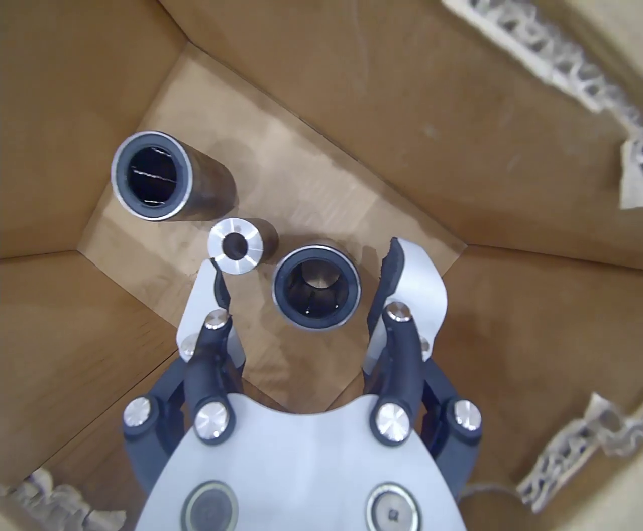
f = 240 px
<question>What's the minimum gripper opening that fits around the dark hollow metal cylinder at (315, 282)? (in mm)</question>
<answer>51 mm</answer>
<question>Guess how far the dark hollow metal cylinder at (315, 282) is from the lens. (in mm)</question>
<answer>204 mm</answer>
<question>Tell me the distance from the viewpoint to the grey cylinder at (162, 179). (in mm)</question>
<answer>161 mm</answer>
